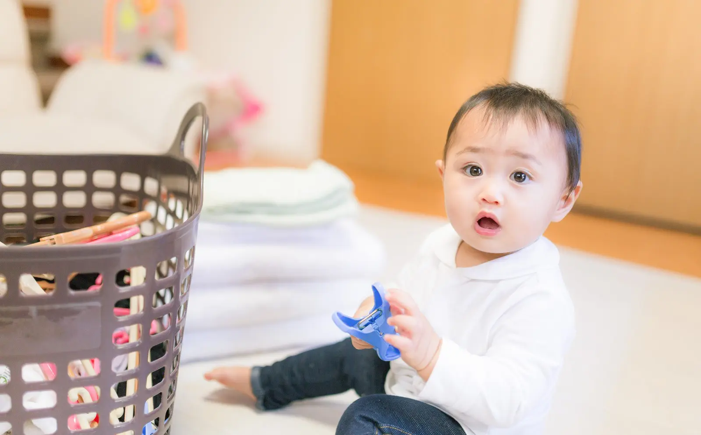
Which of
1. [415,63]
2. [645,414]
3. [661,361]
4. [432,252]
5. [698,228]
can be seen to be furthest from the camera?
[415,63]

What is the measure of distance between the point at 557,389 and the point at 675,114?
1437mm

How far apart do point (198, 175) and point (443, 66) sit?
1.96 meters

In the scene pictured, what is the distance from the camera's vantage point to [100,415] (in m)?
0.61

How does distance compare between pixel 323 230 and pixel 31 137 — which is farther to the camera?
pixel 31 137

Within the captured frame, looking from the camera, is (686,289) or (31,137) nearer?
(31,137)

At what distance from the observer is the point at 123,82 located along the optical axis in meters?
1.76

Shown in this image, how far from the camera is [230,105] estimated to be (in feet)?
9.12

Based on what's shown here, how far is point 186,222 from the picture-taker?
2.10ft

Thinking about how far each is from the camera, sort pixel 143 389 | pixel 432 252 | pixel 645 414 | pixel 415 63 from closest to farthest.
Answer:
pixel 143 389, pixel 432 252, pixel 645 414, pixel 415 63

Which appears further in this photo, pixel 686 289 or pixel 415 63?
pixel 415 63

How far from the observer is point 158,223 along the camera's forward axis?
94 centimetres

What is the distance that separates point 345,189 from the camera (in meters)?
1.11

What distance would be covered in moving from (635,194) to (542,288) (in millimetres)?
1740

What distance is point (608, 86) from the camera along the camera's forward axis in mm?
2193

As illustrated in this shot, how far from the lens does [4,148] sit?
49.0 inches

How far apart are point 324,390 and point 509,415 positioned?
326 mm

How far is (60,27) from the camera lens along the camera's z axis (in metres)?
3.04

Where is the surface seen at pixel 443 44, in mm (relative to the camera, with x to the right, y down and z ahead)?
(380, -710, 2510)

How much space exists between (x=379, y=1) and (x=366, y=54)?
0.24 m

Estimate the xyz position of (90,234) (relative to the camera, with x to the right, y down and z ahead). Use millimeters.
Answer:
(-320, 20, 751)

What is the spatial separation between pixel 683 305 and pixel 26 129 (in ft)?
5.22

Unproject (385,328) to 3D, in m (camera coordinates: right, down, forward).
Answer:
(0.04, 0.12, 0.65)
